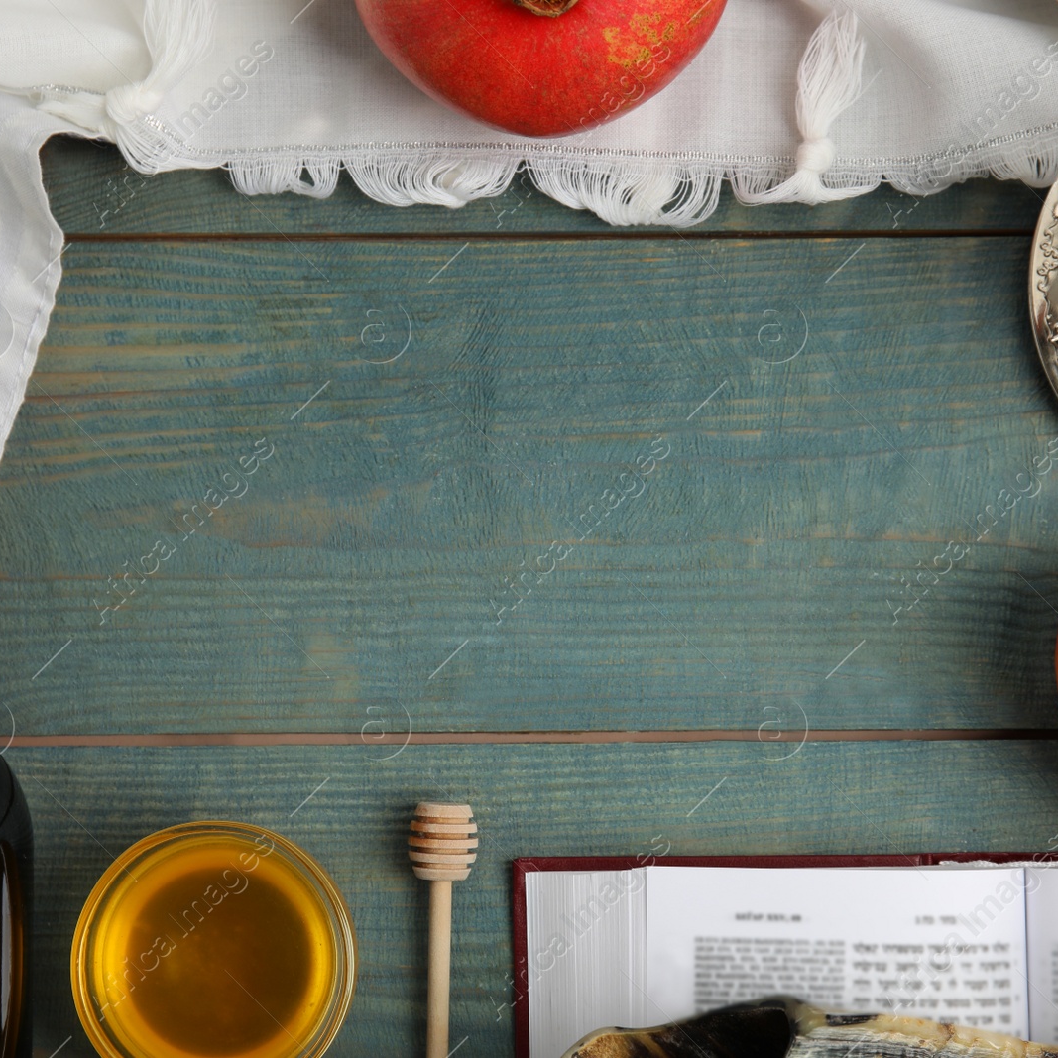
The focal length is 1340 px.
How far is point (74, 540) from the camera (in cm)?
36.4
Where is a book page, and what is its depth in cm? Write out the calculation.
Pixel: (840, 939)
Edge pixels: (649, 933), (1024, 946)
Size in pixels = sqrt((1024 - 649)^2 + (946 - 933)^2) = 375 px
Actual size ≈ 9.9 cm
Distance from the camera = focal length * actual size / size in pixels = 1340 * 9.9 / 375 = 35.4 cm
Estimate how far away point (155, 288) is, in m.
0.37
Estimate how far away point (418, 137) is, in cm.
35.9
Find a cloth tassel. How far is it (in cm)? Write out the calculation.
Pixel: (821, 111)
Edge pixels: (798, 200), (846, 11)
Size in pixels = sqrt((846 - 798)^2 + (200 - 11)^2) = 195 px
Actual size ≈ 5.2 cm
Distance from the camera = focal length * actual size / size in pixels = 1340 * 5.2 / 195 = 35.7 cm
